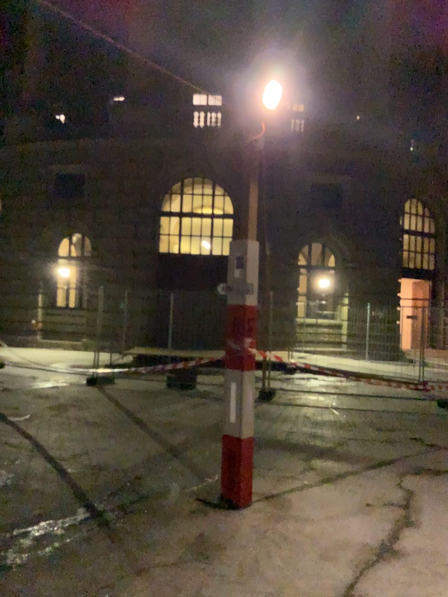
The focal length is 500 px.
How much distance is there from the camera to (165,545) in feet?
9.88

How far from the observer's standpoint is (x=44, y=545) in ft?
9.53

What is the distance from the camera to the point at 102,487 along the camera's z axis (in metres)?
3.91

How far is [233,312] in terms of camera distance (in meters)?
3.79

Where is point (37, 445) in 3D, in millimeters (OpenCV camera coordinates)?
(-1802, 1490, 4855)

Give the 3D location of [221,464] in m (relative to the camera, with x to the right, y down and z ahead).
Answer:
(-0.01, 1.31, 3.82)

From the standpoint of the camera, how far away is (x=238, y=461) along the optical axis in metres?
3.76

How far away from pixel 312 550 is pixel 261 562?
37 centimetres

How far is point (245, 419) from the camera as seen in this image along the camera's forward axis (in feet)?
12.6

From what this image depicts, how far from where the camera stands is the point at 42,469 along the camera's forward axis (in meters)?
4.22

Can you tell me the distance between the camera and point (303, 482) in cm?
439

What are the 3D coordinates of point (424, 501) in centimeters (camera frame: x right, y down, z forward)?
(163, 170, 405)

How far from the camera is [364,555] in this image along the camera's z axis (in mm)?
3029

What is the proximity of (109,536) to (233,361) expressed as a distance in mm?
1447
